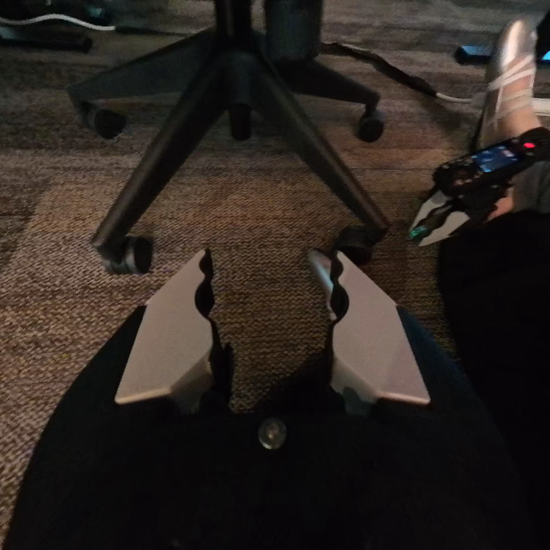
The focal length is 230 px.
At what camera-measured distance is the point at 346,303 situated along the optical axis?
9.4 centimetres

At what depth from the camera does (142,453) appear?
47 millimetres

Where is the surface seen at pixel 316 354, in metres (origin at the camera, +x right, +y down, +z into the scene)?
(0.061, 0.118, 0.340)

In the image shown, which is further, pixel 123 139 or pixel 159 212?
pixel 123 139

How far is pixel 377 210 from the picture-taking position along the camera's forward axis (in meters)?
0.342

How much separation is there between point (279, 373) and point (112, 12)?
1.389 meters

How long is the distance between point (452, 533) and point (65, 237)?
545mm

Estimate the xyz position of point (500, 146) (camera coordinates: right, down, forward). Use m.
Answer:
(0.287, -0.163, 0.294)

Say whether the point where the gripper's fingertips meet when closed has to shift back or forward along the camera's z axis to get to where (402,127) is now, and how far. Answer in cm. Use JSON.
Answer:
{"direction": "forward", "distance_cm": 48.8}

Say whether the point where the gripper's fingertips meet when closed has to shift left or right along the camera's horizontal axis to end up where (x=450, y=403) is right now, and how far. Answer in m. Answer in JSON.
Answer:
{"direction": "right", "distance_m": 0.045}

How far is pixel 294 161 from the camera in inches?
21.36

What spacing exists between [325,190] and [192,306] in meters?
0.482

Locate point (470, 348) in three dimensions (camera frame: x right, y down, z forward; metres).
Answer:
(0.280, 0.105, 0.330)

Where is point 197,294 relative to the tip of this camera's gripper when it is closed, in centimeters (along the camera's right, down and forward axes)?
(-3.2, 2.3, -5.6)

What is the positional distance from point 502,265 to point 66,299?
0.655 metres

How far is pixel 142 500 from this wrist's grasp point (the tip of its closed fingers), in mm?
126

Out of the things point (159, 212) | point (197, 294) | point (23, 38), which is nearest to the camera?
point (197, 294)

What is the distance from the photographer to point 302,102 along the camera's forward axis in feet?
2.188

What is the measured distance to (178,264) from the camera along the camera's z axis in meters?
0.392

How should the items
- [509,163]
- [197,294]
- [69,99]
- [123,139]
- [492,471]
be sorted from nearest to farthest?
[492,471] < [197,294] < [509,163] < [123,139] < [69,99]

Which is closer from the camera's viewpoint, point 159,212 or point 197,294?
point 197,294

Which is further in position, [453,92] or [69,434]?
[453,92]

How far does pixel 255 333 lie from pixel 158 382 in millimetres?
291

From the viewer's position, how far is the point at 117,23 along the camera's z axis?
32.36 inches

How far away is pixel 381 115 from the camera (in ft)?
1.871

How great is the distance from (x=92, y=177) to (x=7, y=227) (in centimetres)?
16.5

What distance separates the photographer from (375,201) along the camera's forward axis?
0.498 metres
